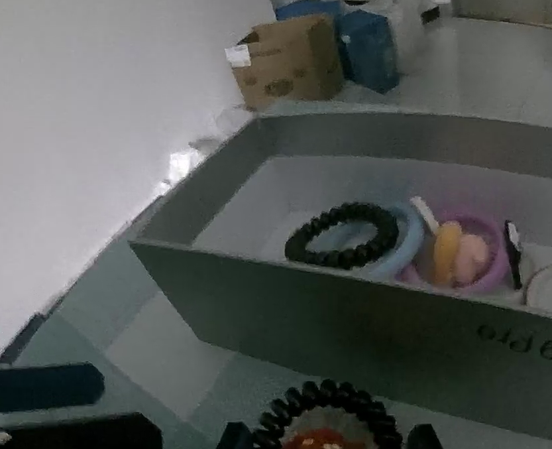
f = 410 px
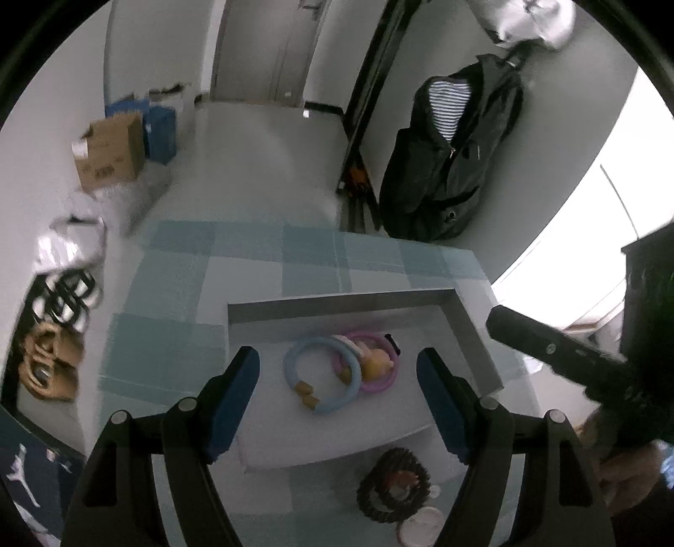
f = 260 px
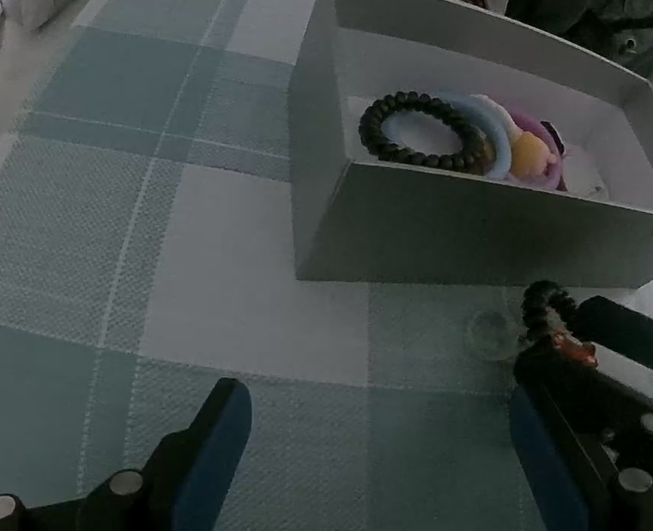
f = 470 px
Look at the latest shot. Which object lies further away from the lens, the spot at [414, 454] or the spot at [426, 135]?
The spot at [426, 135].
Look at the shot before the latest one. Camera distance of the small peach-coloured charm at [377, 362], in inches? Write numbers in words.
Seven inches.
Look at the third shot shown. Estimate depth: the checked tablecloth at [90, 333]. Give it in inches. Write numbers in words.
Five inches.
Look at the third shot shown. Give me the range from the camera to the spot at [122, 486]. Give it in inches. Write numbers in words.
Three inches.
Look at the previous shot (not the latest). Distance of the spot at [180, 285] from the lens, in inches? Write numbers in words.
Eight inches.
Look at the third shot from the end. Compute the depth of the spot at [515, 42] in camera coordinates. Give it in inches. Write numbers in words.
Sixty-two inches.
